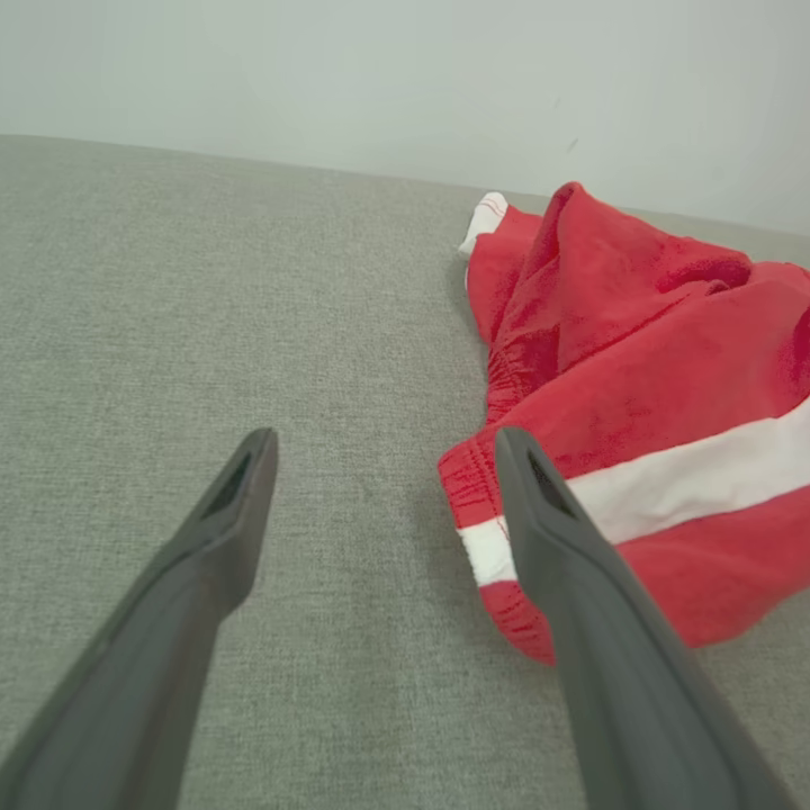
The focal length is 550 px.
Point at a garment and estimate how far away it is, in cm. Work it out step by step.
Position in the image: (737, 448)
Opposite edges: (575, 185), (768, 610)
Size in the image = √((768 − 575)² + (610 − 185)²) = 467 px
Actual size ≈ 15.5 cm
Depth = focal length × actual size / size in the image = 550 × 15.5 / 467 = 18.3 cm
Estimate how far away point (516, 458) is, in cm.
9.2
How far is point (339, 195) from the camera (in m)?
0.346
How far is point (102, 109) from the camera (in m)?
0.488
